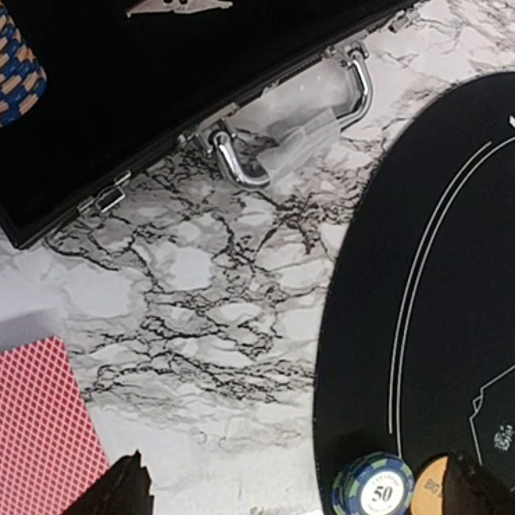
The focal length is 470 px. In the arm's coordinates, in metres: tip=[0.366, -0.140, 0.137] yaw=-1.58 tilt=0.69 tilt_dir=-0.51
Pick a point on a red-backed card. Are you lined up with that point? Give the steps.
Red-backed card: at (14, 407)
Where the gripper would land if lowered vertically: (196, 390)
Offset right in the picture ≈ -0.084 m
Offset up in the picture ≈ -0.006 m
Picture right, in the arm's axes = (cos(yaw), sin(yaw)) = (cos(-1.58), sin(-1.58)) = (-0.009, -1.000)
Picture up, in the arm's axes = (-sin(yaw), cos(yaw)) = (1.000, -0.009)
Move = offset right × picture right + offset up × picture up = -0.084 × (-0.009, -1.000) + (-0.006) × (1.000, -0.009) = (-0.005, 0.084) m
Target = tip + move = (0.366, -0.140) + (-0.005, 0.084) = (0.361, -0.056) m
Distance to move = √((-0.005)² + 0.084²) = 0.084 m
Lined up (within 0.02 m)? 0.084 ≥ 0.02, so no
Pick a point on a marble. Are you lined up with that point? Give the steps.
Marble: at (181, 297)
Where the gripper would land if lowered vertically: (196, 390)
Offset right in the picture ≈ -0.006 m
Offset up in the picture ≈ 0.045 m
Picture right, in the arm's axes = (cos(yaw), sin(yaw)) = (cos(-1.58), sin(-1.58)) = (-0.009, -1.000)
Picture up, in the arm's axes = (-sin(yaw), cos(yaw)) = (1.000, -0.009)
Move = offset right × picture right + offset up × picture up = -0.006 × (-0.009, -1.000) + 0.045 × (1.000, -0.009) = (0.045, 0.006) m
Target = tip + move = (0.366, -0.140) + (0.045, 0.006) = (0.411, -0.134) m
Distance to move = √(0.045² + 0.006²) = 0.045 m
Lined up (within 0.02 m)? 0.045 ≥ 0.02, so no
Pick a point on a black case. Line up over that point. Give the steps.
Black case: at (135, 82)
Where the gripper would land if lowered vertically: (196, 390)
Offset right in the picture ≈ -0.035 m
Offset up in the picture ≈ 0.141 m
Picture right, in the arm's axes = (cos(yaw), sin(yaw)) = (cos(-1.58), sin(-1.58)) = (-0.009, -1.000)
Picture up, in the arm's axes = (-sin(yaw), cos(yaw)) = (1.000, -0.009)
Move = offset right × picture right + offset up × picture up = -0.035 × (-0.009, -1.000) + 0.141 × (1.000, -0.009) = (0.141, 0.034) m
Target = tip + move = (0.366, -0.140) + (0.141, 0.034) = (0.507, -0.106) m
Distance to move = √(0.141² + 0.034²) = 0.145 m
Lined up before moving (within 0.02 m)? 0.145 ≥ 0.02, so no
